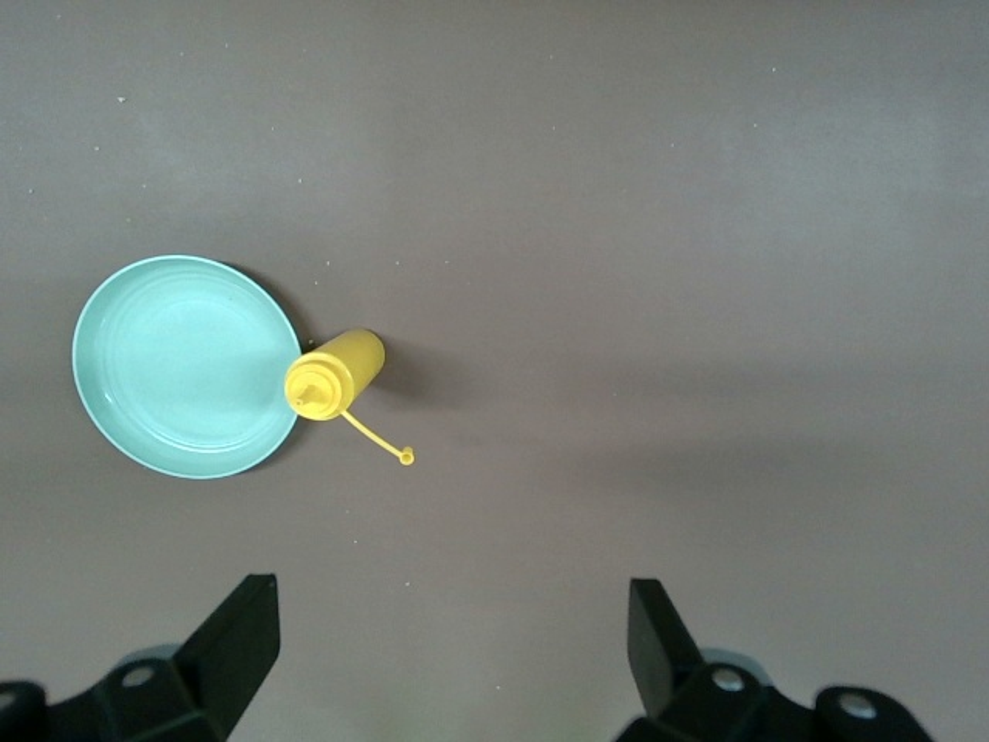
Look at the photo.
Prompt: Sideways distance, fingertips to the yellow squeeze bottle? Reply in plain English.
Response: Roughly 10.0 centimetres to the left for the yellow squeeze bottle.

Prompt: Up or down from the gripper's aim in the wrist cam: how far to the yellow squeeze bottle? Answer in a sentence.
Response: Moving 2.9 centimetres up aligns it.

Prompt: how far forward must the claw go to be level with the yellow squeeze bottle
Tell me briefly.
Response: Around 23.3 centimetres to go.

